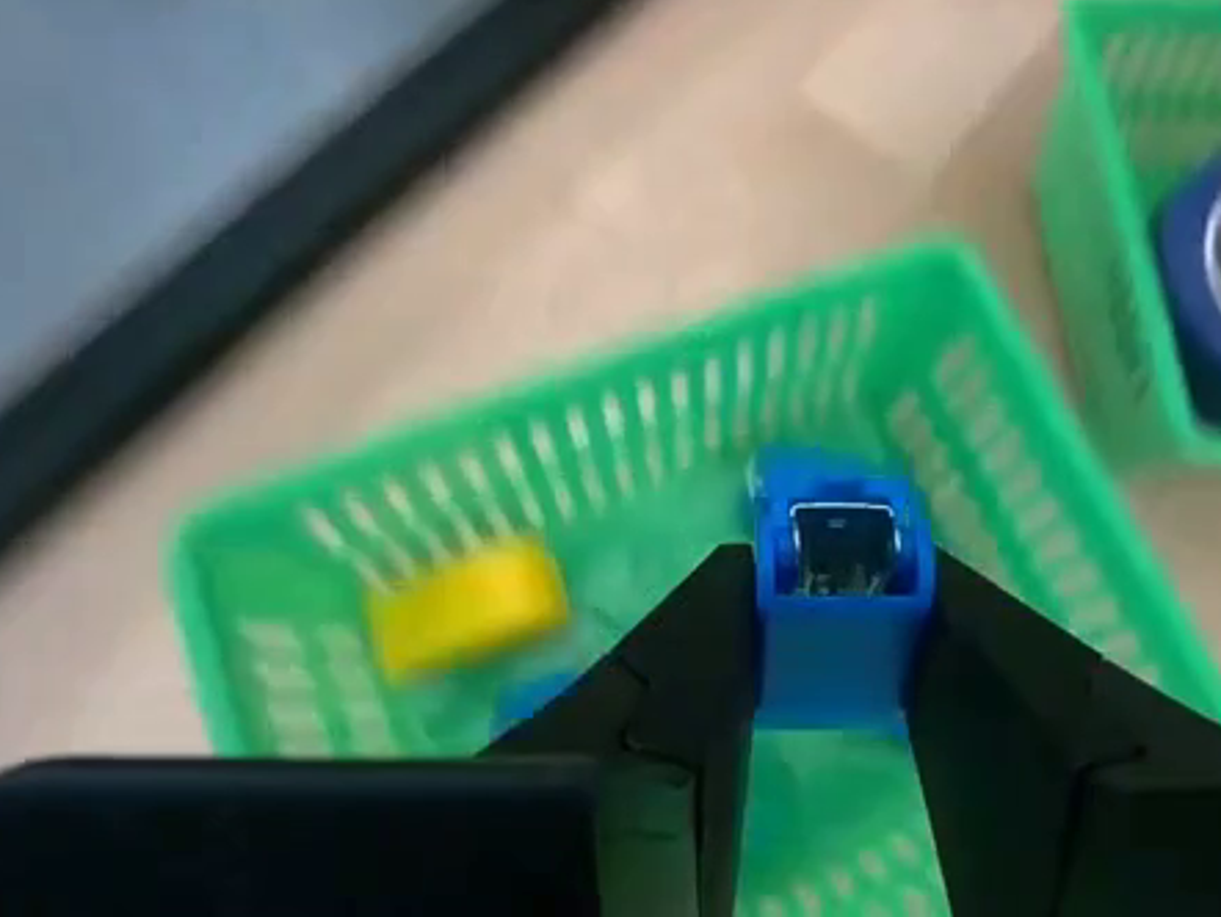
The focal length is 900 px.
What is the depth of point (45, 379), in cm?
19.9
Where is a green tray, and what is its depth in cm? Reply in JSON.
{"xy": [877, 363], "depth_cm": 20.1}
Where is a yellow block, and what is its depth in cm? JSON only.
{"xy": [490, 600], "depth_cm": 17.6}
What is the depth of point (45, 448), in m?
0.191
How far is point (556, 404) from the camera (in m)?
0.164
